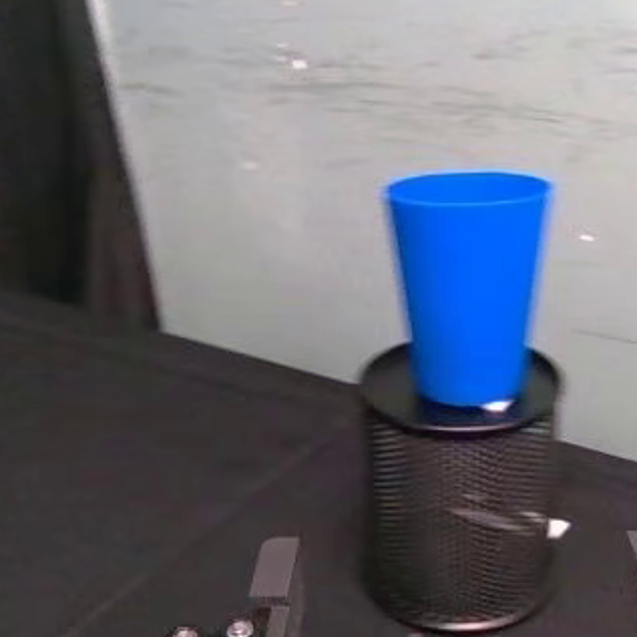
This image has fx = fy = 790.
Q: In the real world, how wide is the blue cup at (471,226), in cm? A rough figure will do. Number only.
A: 5
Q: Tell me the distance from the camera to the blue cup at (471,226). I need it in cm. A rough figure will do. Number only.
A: 28
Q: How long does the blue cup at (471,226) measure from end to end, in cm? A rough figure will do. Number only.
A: 10
